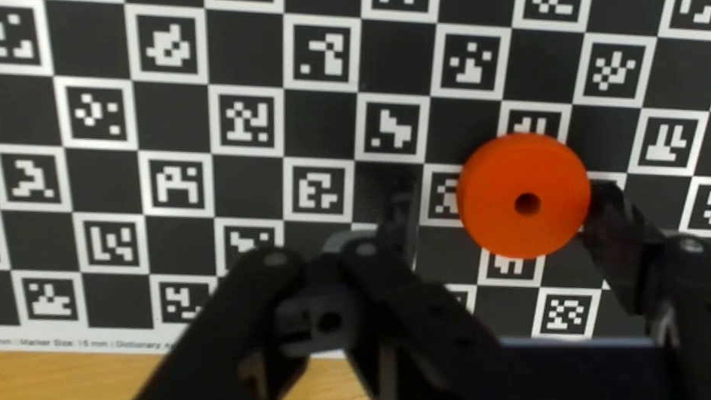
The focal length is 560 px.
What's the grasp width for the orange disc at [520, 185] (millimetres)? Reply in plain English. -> The true width of the orange disc at [520, 185] is 37 mm.
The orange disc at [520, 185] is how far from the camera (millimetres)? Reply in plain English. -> The estimated depth of the orange disc at [520, 185] from the camera is 154 mm.
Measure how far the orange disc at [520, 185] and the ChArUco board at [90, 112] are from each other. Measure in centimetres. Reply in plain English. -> The distance from the orange disc at [520, 185] to the ChArUco board at [90, 112] is 11.8 cm.
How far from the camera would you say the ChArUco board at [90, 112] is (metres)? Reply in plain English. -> From the viewpoint of this photo, the ChArUco board at [90, 112] is 0.152 m away.
